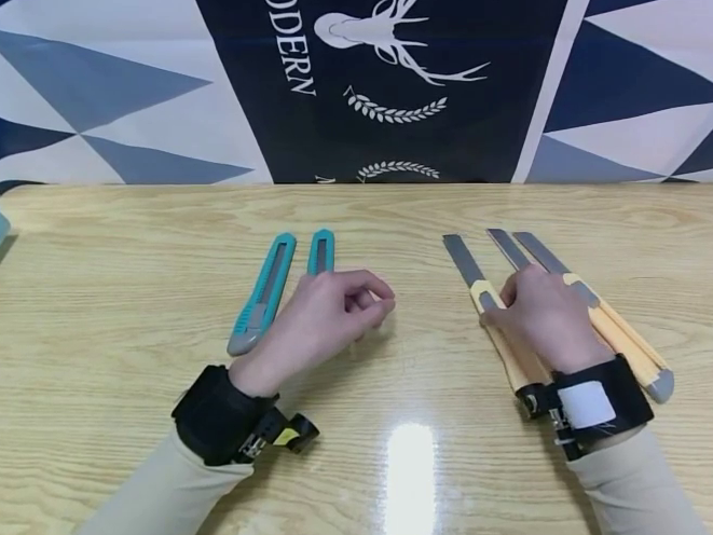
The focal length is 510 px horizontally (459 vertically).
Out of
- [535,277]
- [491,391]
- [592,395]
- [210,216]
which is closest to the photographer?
[592,395]

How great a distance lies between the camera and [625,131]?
503 mm

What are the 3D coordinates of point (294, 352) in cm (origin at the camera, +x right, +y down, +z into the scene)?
(-4.4, 6.9, 39.4)

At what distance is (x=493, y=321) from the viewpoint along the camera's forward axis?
1.584ft

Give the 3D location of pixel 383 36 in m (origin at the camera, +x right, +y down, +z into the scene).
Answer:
(0.024, -0.224, 0.430)

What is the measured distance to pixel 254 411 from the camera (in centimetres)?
39.2

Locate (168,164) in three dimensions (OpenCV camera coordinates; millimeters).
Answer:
(-225, -139, 642)

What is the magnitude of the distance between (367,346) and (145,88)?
0.354 m

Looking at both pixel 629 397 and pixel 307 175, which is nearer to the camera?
pixel 629 397

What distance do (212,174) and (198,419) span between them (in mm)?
369

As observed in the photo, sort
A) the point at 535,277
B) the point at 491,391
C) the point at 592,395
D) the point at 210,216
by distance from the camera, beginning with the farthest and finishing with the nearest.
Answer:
the point at 210,216, the point at 491,391, the point at 535,277, the point at 592,395

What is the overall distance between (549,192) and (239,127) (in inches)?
14.71

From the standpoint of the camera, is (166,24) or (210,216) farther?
(210,216)

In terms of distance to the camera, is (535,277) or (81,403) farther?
(81,403)

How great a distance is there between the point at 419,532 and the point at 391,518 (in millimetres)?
25

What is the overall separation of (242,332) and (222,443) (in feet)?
0.523

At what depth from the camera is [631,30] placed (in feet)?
1.287

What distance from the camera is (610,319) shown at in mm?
492

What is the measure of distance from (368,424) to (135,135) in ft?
1.380

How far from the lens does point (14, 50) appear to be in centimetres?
47.4

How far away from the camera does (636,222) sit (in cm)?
56.3

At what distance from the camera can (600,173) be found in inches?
22.71

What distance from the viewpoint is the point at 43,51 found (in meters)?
0.473
